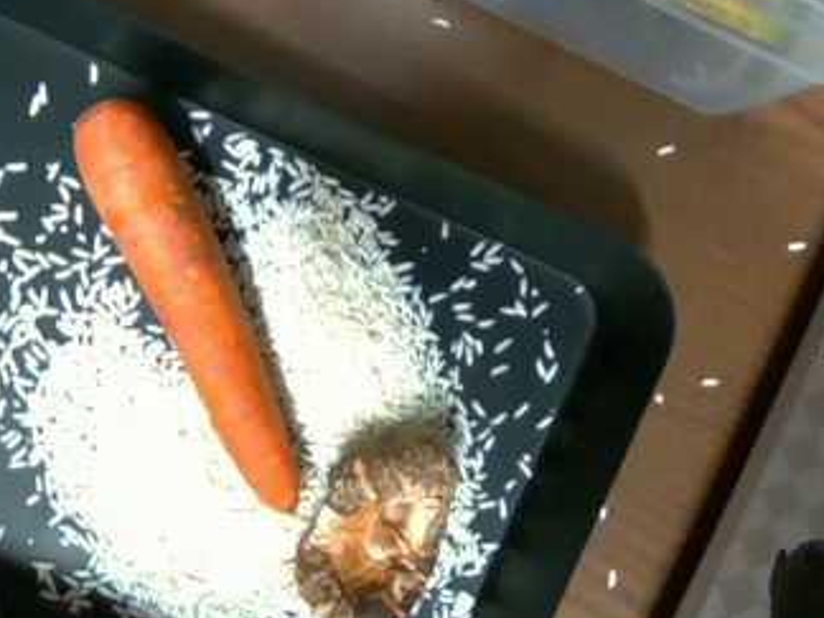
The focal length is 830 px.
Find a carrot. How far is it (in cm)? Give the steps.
Pixel: (136, 179)
Endpoints: (96, 104), (299, 483)
Size in the image = √((299 − 96)² + (483 − 104)²) = 430 px
Real size ≈ 12.9 cm
Distance = focal length × real size / size in the image = 830 × 12.9 / 430 = 24.9 cm
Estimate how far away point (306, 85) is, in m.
0.27
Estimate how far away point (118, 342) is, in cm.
26.4
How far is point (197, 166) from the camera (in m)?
0.27
